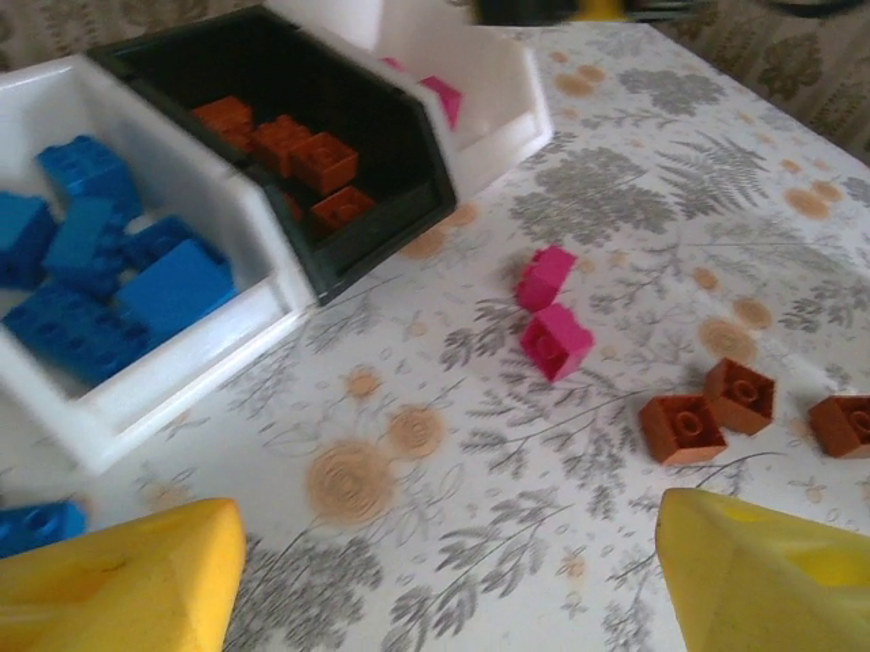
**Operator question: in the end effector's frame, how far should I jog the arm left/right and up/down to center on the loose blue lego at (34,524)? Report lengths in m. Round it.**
left: 0.15 m; down: 0.08 m

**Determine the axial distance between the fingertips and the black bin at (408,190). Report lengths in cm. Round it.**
25 cm

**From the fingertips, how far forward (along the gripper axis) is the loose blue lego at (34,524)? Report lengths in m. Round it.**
0.07 m

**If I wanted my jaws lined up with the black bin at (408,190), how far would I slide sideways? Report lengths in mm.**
left: 21 mm

